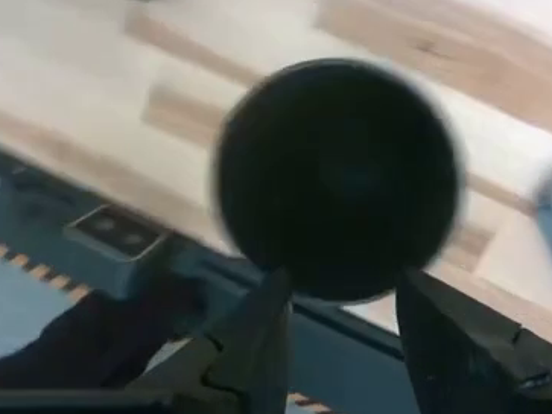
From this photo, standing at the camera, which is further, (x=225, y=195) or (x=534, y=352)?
(x=225, y=195)

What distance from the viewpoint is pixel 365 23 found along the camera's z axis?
252 millimetres

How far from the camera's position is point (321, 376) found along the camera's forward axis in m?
0.296

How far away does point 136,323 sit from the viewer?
0.271 meters

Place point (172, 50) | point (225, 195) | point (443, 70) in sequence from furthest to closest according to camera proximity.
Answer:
point (172, 50), point (443, 70), point (225, 195)

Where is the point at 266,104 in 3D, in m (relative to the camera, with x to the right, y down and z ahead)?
(-0.003, -0.031, 0.149)

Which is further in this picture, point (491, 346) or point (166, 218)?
point (166, 218)

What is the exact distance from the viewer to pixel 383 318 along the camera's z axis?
0.946ft

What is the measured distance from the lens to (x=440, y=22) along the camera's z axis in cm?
24.4

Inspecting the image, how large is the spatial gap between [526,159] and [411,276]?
0.607 feet

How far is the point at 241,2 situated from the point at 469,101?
0.432ft

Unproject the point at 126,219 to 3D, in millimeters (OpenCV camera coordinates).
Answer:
(-87, 8, 294)

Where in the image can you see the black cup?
(336, 177)

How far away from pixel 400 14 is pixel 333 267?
0.156 metres

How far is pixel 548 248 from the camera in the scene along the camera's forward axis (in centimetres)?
25.9

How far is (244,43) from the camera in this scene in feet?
0.882

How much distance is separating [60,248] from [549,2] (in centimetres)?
27.8

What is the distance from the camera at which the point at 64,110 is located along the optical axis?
0.994 feet
